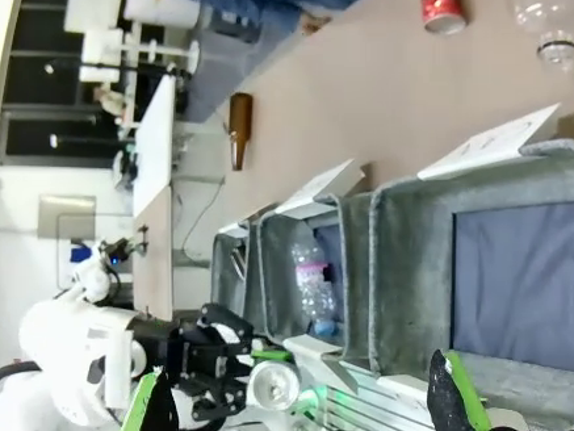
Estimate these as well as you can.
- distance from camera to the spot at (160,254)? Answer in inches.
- 88.8 in
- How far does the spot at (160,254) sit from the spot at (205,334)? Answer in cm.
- 183.2 cm
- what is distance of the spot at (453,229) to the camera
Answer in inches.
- 21.1 in
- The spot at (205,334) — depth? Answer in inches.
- 19.6 in
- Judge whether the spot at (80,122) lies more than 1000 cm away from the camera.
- no
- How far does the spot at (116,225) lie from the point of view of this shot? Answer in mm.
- 5923 mm
